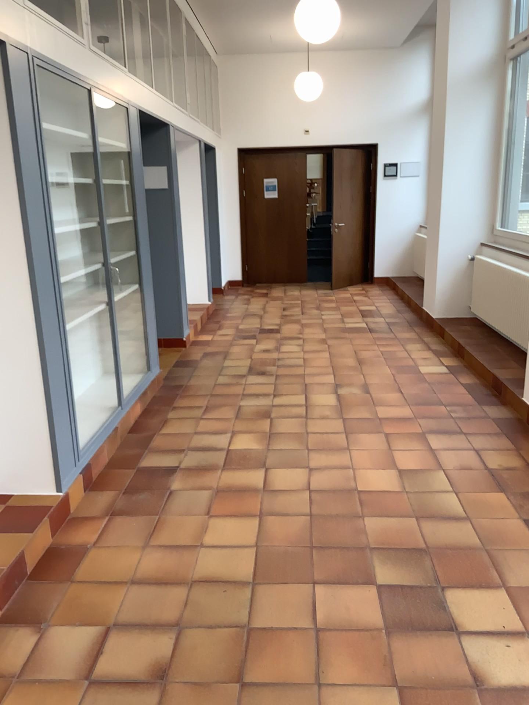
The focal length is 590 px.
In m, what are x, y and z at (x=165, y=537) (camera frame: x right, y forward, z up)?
(-0.44, 2.68, -0.87)

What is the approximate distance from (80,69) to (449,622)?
319 cm

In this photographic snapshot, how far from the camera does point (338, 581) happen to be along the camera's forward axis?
234 cm

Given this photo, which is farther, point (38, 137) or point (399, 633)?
point (38, 137)

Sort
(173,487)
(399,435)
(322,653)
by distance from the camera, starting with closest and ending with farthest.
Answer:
1. (322,653)
2. (173,487)
3. (399,435)

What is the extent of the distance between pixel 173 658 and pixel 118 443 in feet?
6.03

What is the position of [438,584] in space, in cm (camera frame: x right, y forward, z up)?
(69, 232, -94)

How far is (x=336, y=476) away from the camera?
3189 millimetres

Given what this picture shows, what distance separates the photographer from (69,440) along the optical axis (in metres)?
2.96

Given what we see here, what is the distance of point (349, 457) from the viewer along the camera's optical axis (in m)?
3.41

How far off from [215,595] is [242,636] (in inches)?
9.8

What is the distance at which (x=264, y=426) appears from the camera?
3.88 m

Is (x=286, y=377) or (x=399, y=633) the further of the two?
(x=286, y=377)

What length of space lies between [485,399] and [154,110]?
11.1 feet

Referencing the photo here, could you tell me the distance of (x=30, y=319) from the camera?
2748 millimetres

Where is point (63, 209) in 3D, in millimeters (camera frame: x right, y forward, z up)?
(-1337, 3953, 906)

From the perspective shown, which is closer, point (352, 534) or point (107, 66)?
point (352, 534)

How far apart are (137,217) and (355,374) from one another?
2128 mm

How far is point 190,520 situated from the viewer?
111 inches

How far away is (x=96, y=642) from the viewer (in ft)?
6.81

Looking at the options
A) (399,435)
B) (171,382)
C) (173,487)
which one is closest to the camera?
(173,487)

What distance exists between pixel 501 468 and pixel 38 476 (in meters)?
2.44

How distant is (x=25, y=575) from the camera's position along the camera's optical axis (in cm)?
241
